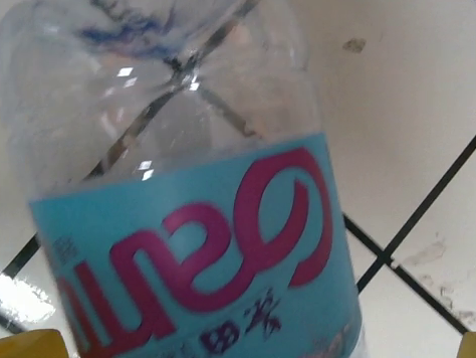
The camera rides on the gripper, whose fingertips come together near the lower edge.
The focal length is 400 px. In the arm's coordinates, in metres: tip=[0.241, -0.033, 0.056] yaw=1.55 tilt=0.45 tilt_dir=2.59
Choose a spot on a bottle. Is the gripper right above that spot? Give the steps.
Bottle: at (201, 354)
Going straight down, the gripper lands at: (227, 290)
Gap right in the image: about -0.016 m
Gap up in the image: about 0.009 m, after correcting for the viewing angle (in raw pixels, the point is below the landing spot)
Image right, in the arm's axes = (cos(yaw), sin(yaw)) = (cos(1.55), sin(1.55)) = (0.021, 1.000)
Image up, in the arm's axes = (-sin(yaw), cos(yaw)) = (-1.000, 0.021)
Move = gap right * image right + gap up * image up = -0.016 * (0.021, 1.000) + 0.009 * (-1.000, 0.021) = (-0.009, -0.016) m
New position = tip + move = (0.241, -0.033) + (-0.009, -0.016) = (0.232, -0.049) m
Length of the move = sqrt((-0.009)^2 + (-0.016)^2) = 0.018 m
Lined up (within 0.02 m)? 0.018 < 0.02, so yes
